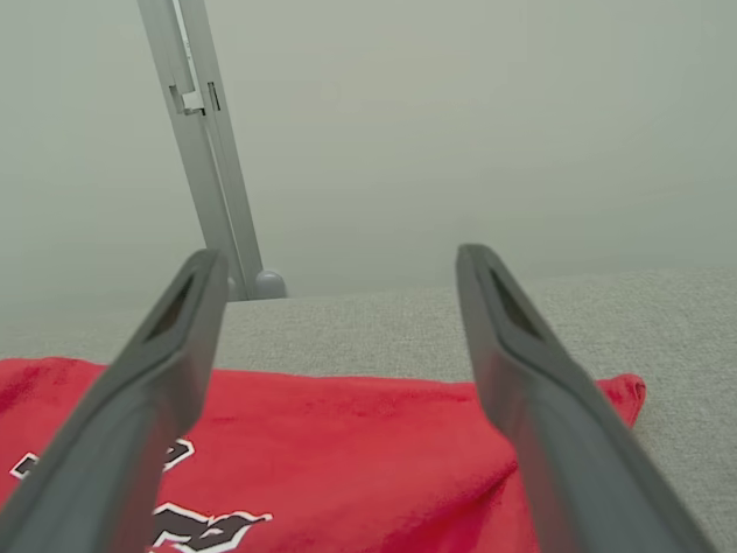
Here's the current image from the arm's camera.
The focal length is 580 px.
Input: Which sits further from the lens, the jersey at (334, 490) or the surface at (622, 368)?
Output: surface at (622, 368)
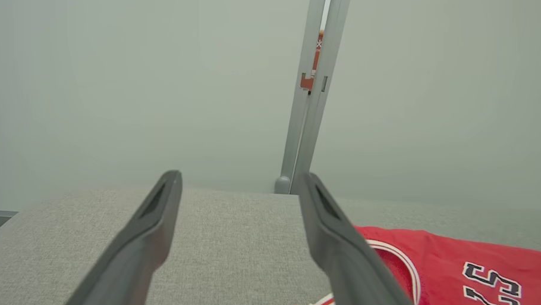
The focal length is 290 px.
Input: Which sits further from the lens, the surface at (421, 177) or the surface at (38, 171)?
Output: surface at (421, 177)
